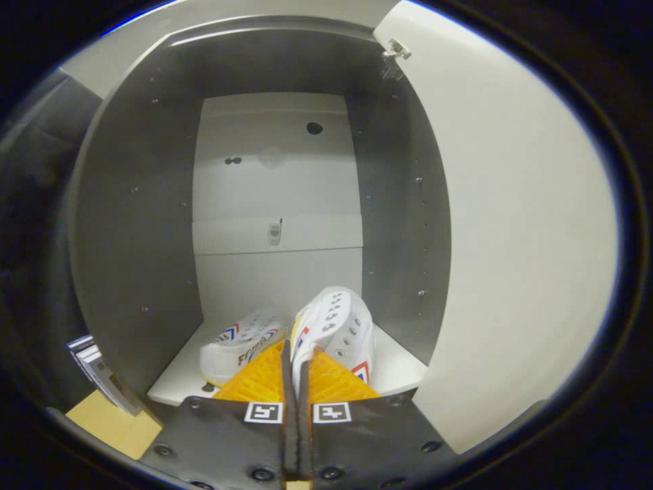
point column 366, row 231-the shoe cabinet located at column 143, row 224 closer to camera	The shoe cabinet located at column 143, row 224
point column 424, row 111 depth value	204 mm
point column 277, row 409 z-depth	60 mm
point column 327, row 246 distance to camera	456 mm
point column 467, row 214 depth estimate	177 mm
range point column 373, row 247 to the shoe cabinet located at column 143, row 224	382 mm
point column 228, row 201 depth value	406 mm
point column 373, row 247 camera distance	419 mm
